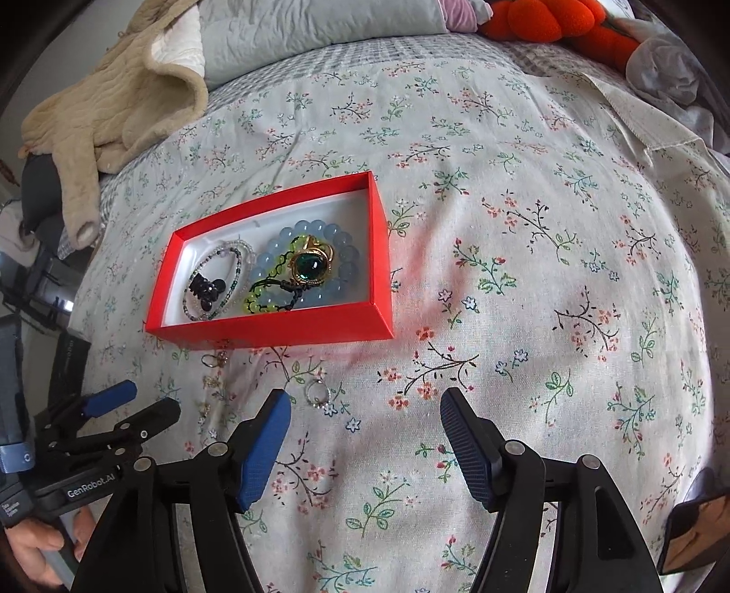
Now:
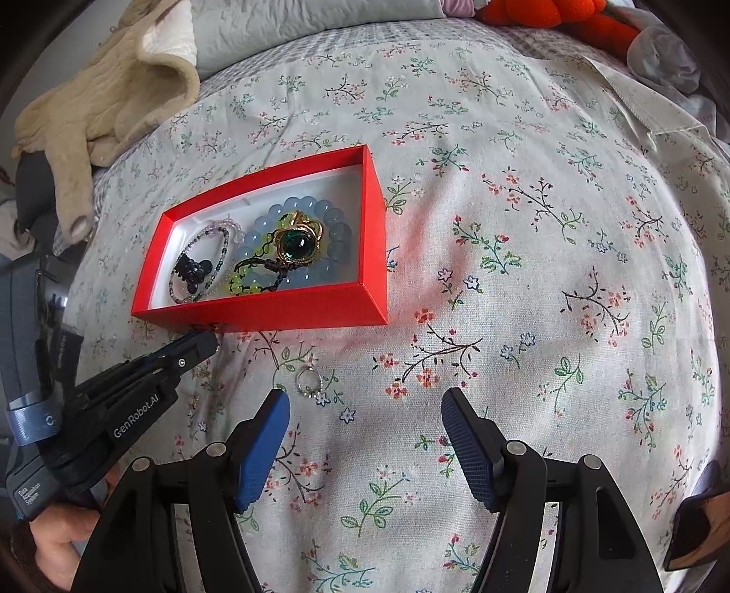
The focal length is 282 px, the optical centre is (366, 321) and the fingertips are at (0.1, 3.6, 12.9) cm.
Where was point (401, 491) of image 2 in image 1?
[402, 495]
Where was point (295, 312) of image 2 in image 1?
[306, 328]
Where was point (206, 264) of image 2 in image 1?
[219, 283]
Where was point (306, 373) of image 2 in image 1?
[315, 386]
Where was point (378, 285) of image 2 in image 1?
[385, 304]
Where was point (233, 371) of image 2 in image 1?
[245, 383]
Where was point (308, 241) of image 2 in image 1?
[321, 263]
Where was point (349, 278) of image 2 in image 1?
[360, 298]
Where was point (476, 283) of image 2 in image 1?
[473, 304]
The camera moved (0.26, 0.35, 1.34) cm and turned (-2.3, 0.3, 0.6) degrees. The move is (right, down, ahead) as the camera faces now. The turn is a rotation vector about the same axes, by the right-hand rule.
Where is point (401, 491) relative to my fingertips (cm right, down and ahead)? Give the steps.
In image 1: (402, 495)
Lens distortion: too large to triangulate
Depth ~ 13.1 cm
Right of the camera ~ 1.9 cm
Down from the camera ~ 9.1 cm
From the fingertips = (right, down, depth) - fingertips = (1.9, 9.1, 13.1) - (0.1, 3.6, 12.9) = (1.8, 5.5, 0.2) cm
Between the fingers? no
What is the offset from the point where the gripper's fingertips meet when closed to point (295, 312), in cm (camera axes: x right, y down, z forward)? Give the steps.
In image 1: (306, 328)
Lens distortion: small
With the camera's turn undone = (306, 328) rotated by (2.3, -0.3, -0.6) degrees = (304, 317)
Shift in x = 304 - 295 = 9 px, too small to triangulate
Depth ~ 14.4 cm
Right of the camera = (x - centre x) * depth / focal length = (295 - 366) * 14.4 / 282 = -3.6 cm
Down from the camera = (y - centre y) * depth / focal length = (312 - 321) * 14.4 / 282 = -0.5 cm
From the fingertips = (right, down, depth) - fingertips = (-3.6, -0.5, 14.4) - (0.1, 3.6, 12.9) = (-3.7, -4.1, 1.5) cm
Between the fingers? no
